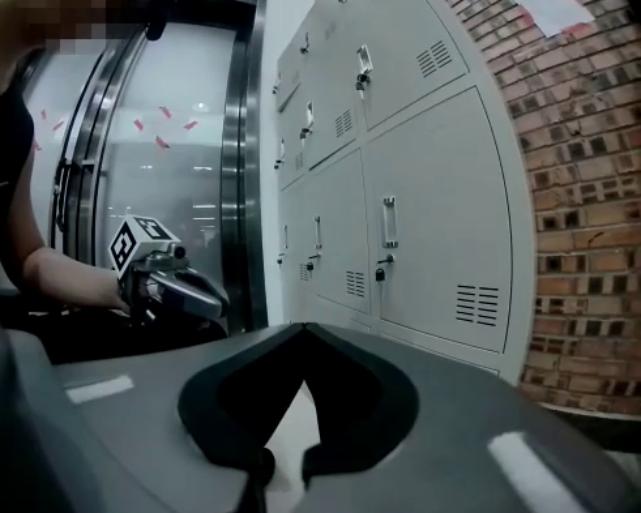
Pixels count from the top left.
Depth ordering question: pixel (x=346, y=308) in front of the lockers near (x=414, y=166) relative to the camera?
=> No.
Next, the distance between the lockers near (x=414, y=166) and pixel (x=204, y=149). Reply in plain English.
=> roughly 108.4cm
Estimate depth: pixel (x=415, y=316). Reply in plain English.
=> Looks like 37.0cm.
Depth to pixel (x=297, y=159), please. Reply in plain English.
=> 72.8cm or so.
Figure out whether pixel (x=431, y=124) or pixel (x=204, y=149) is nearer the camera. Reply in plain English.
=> Looks like pixel (x=431, y=124).
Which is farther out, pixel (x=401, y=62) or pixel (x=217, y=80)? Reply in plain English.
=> It's pixel (x=217, y=80).
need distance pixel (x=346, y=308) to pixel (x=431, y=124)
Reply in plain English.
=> Close to 48.4cm.
